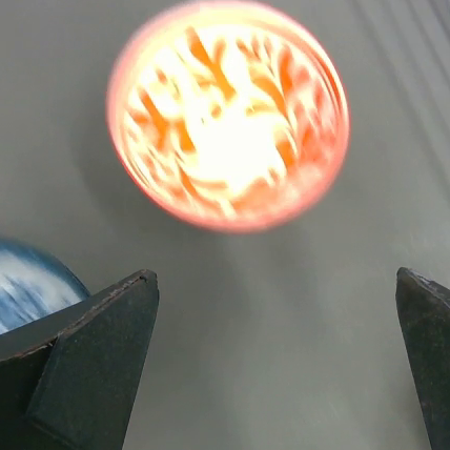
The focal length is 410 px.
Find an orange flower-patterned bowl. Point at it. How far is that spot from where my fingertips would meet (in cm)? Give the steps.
Where the fingertips would meet: at (275, 279), depth ≈ 14.9 cm
Orange flower-patterned bowl: at (228, 110), depth ≈ 24.2 cm
Ahead = object depth - fingertip depth = 24.2 - 14.9 = 9.3 cm
Right of the fingertips ≈ -2.7 cm
Down from the fingertips ≈ -8.7 cm
Distance = √(ahead² + right² + down²) = √(9.3² + (-2.7)² + (-8.7)²) = 13.0 cm
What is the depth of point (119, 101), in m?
0.198
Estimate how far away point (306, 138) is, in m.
0.229
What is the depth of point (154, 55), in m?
0.207
